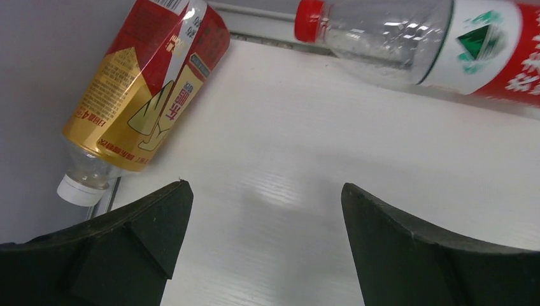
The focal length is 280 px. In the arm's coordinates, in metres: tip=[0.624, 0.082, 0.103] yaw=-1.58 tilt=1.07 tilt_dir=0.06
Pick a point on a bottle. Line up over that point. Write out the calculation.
Bottle: pixel (169, 46)
Spot straight below the gripper: (282, 194)
Offset right in the image ≈ -0.073 m
Offset up in the image ≈ 0.101 m
Image right, in the arm's axes = (cos(yaw), sin(yaw)) = (cos(-1.58), sin(-1.58)) = (-0.009, -1.000)
Image up, in the arm's axes = (-sin(yaw), cos(yaw)) = (1.000, -0.009)
Move = offset right × image right + offset up × image up = -0.073 × (-0.009, -1.000) + 0.101 × (1.000, -0.009) = (0.102, 0.072) m
Goal = tip + move = (0.624, 0.082) + (0.102, 0.072) = (0.726, 0.154) m
Length of the move = √(0.102² + 0.072²) = 0.125 m
Lined up before moving (within 0.02 m)? 0.125 ≥ 0.02, so no
